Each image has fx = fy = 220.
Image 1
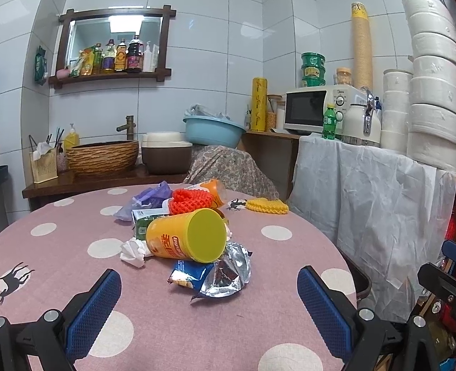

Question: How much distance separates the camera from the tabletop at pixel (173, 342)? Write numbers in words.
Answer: eighteen centimetres

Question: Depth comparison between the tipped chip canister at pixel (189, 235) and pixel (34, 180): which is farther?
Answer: pixel (34, 180)

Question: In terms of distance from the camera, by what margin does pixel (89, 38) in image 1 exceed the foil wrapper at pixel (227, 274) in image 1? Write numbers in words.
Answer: seventy centimetres

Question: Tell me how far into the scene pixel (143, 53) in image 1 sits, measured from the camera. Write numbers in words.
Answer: one hundred seven centimetres

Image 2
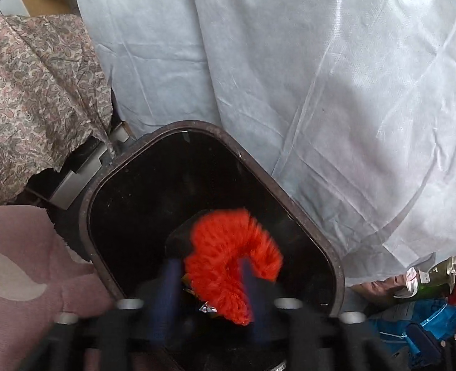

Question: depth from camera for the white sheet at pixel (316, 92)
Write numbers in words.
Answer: sixteen centimetres

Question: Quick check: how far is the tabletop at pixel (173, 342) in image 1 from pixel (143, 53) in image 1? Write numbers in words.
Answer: one hundred thirty-eight centimetres

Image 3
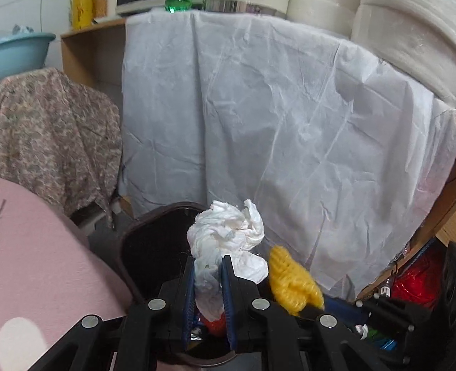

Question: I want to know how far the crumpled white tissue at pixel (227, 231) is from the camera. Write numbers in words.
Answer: fourteen centimetres

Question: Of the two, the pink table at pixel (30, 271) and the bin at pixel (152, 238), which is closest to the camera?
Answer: the pink table

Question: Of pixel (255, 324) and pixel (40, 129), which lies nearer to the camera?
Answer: pixel (255, 324)

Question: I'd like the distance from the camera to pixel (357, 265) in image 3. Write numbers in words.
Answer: thirty-one centimetres

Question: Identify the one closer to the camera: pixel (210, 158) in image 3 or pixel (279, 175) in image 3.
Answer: pixel (279, 175) in image 3

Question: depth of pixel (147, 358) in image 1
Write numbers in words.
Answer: fifteen centimetres

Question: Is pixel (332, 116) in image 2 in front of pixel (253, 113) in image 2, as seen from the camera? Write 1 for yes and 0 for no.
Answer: 1

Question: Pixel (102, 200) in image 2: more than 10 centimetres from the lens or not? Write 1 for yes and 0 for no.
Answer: 1

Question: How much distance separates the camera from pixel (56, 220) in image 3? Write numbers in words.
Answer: nineteen centimetres

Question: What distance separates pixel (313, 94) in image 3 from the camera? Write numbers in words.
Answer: twenty-eight centimetres

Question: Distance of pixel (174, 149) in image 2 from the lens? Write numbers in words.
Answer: twenty-eight centimetres

